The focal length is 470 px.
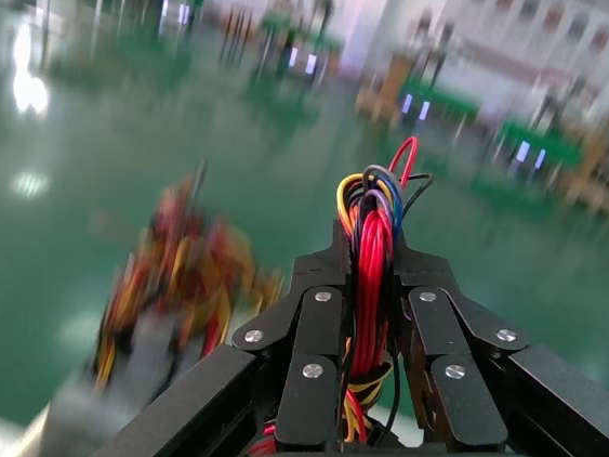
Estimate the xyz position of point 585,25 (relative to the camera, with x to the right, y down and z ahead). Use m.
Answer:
(2.830, -2.044, 4.536)

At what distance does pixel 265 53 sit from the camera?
5357mm

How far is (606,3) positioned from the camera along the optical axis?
4417 mm

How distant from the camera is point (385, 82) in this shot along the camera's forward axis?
523.5 cm

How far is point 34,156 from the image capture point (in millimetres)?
2353

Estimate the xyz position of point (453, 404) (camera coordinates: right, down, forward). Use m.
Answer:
(0.025, 0.030, 0.079)

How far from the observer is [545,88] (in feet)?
15.810

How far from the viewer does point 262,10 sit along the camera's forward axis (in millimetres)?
5173

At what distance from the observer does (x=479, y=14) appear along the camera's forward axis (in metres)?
4.806

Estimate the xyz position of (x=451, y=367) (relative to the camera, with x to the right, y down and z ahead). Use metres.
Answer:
(0.028, 0.026, 0.087)

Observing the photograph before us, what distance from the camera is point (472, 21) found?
4845 millimetres

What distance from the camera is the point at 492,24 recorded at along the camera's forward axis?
15.726 ft

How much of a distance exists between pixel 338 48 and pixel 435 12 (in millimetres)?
1096
